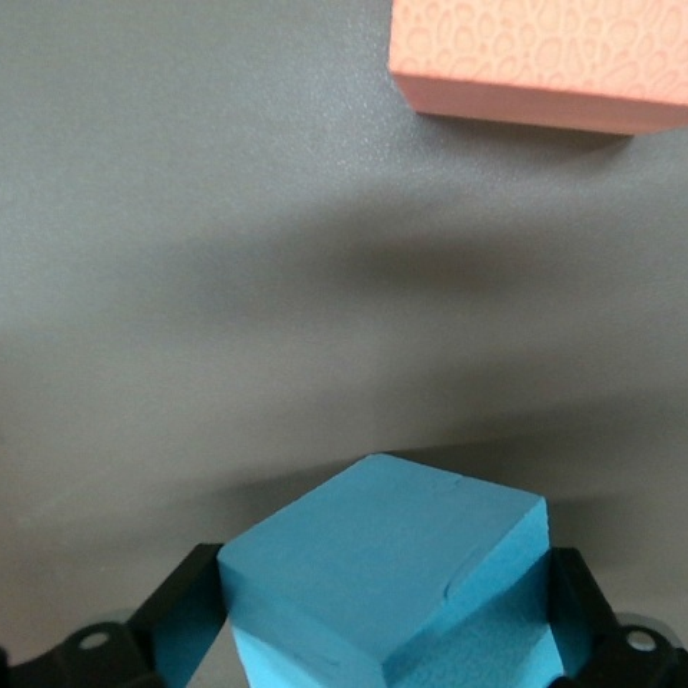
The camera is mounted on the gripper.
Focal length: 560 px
Query: Lining up with the orange cube — what's the left/right and up/down move for the gripper?
A: left: 3.9 centimeters and up: 11.5 centimeters
B: right: 3.9 centimeters and up: 11.5 centimeters
C: right: 3.9 centimeters and down: 11.5 centimeters
D: left: 3.9 centimeters and down: 11.5 centimeters
Result: B: right: 3.9 centimeters and up: 11.5 centimeters
Query: Work out how far the orange cube is from the camera's viewpoint.
A: 2.1 centimeters
B: 8.9 centimeters
C: 4.3 centimeters
D: 1.0 centimeters
Result: B: 8.9 centimeters
